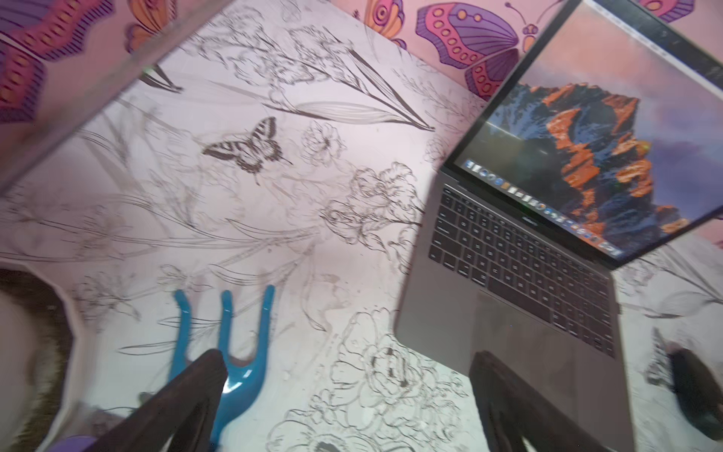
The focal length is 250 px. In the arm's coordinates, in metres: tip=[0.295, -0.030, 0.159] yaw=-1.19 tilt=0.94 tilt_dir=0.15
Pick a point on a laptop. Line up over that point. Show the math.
Laptop: pixel (581, 173)
Where the gripper would land: (297, 355)
Gap right in the image ≈ 0.314 m
Gap up in the image ≈ 0.185 m
Image right, in the arm's axes = (cos(yaw), sin(yaw)) = (cos(-1.19), sin(-1.19)) = (0.372, -0.928)
Image up, in the arm's axes = (-sin(yaw), cos(yaw)) = (0.928, 0.372)
Move = gap right * image right + gap up * image up = 0.314 * (0.372, -0.928) + 0.185 * (0.928, 0.372) = (0.288, -0.223) m
New position = tip + move = (0.295, -0.030) + (0.288, -0.223) = (0.583, -0.253) m
Distance to move = sqrt(0.288^2 + (-0.223)^2) = 0.364 m
Lined up before moving (within 0.02 m)? 0.364 >= 0.02, so no
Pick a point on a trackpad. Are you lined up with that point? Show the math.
Trackpad: pixel (531, 347)
Where the gripper would land: (297, 355)
Gap right in the image ≈ 0.264 m
Gap up in the image ≈ 0.006 m
Image right, in the arm's axes = (cos(yaw), sin(yaw)) = (cos(-1.19), sin(-1.19)) = (0.372, -0.928)
Image up, in the arm's axes = (-sin(yaw), cos(yaw)) = (0.928, 0.372)
Move = gap right * image right + gap up * image up = 0.264 * (0.372, -0.928) + 0.006 * (0.928, 0.372) = (0.104, -0.243) m
New position = tip + move = (0.295, -0.030) + (0.104, -0.243) = (0.399, -0.273) m
Distance to move = sqrt(0.104^2 + (-0.243)^2) = 0.264 m
Lined up (within 0.02 m)? 0.264 >= 0.02, so no
